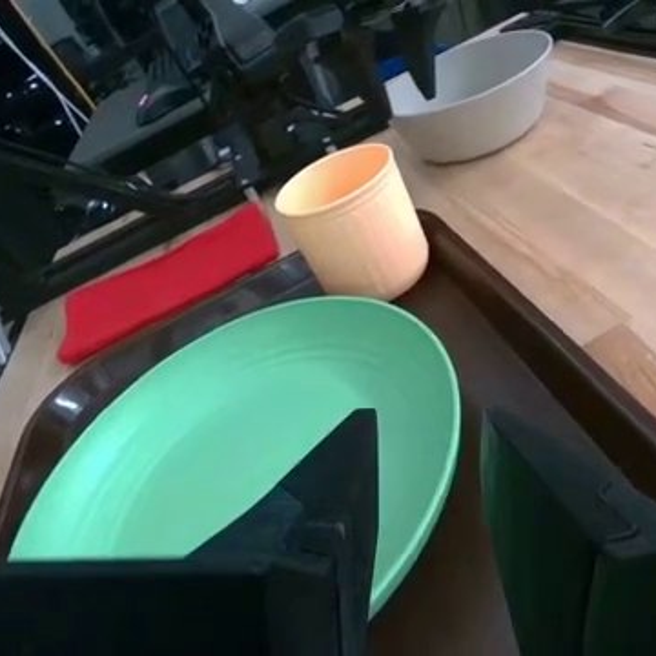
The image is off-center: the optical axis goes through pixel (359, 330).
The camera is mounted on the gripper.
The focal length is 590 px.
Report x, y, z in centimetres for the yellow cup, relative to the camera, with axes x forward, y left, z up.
36.3, 1.5, 7.5

